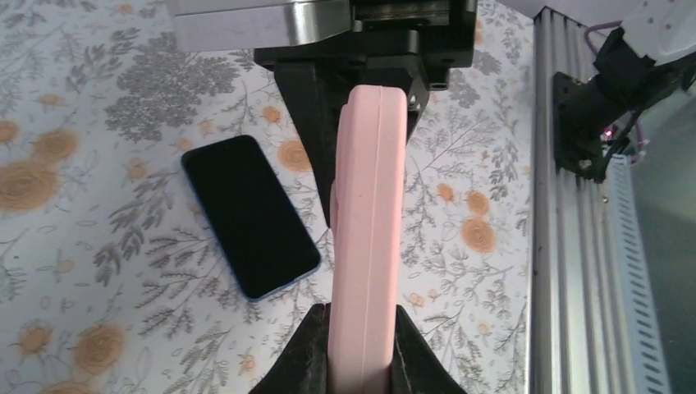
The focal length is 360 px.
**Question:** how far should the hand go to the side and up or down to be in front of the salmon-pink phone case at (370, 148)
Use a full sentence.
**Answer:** Centering the claw on the salmon-pink phone case means moving it 0.2 cm to the right and 5.1 cm up.

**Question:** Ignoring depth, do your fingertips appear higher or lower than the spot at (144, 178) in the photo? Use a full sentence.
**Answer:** In the photo, the fingertips appear lower than the spot at (144, 178).

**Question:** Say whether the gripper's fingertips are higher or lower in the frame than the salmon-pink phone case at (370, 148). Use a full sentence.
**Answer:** In the frame, the gripper's fingertips appear lower than the salmon-pink phone case at (370, 148).

